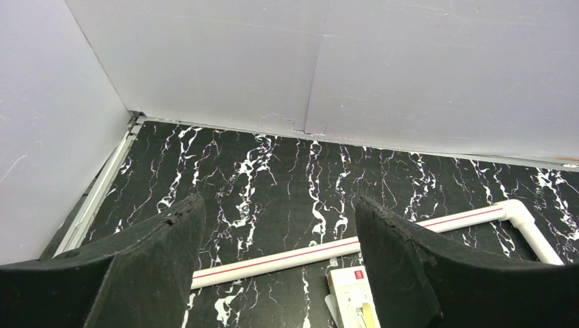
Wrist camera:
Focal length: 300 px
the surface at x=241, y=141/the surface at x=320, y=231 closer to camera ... The surface at x=320, y=231.
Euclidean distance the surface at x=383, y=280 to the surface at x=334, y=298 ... 35.3 cm.
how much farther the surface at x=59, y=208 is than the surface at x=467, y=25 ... 11.1 cm.
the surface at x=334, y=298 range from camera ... 42.7 cm.
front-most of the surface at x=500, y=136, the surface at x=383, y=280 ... The surface at x=383, y=280.
